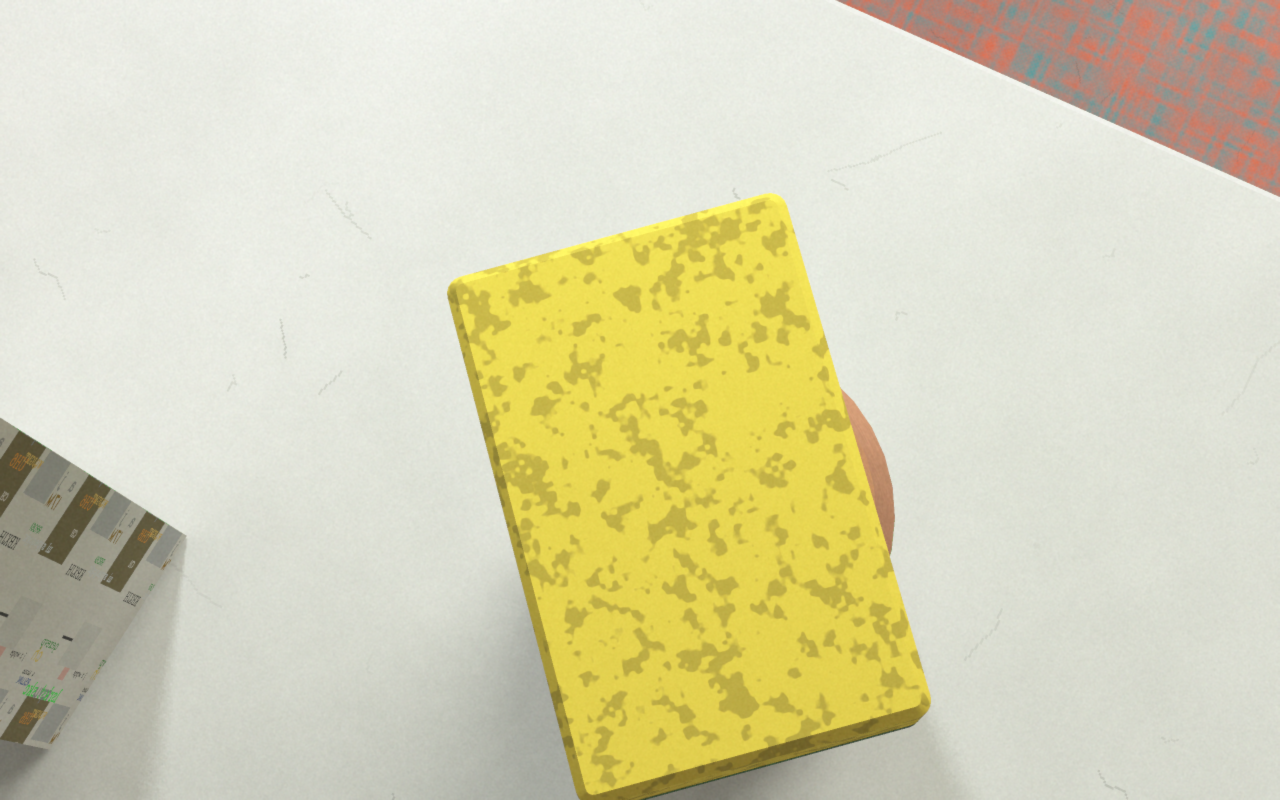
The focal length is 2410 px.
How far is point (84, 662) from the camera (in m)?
0.613
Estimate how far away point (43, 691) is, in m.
0.596
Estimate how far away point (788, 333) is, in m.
0.461
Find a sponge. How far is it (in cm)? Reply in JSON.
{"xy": [686, 502], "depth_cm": 45.6}
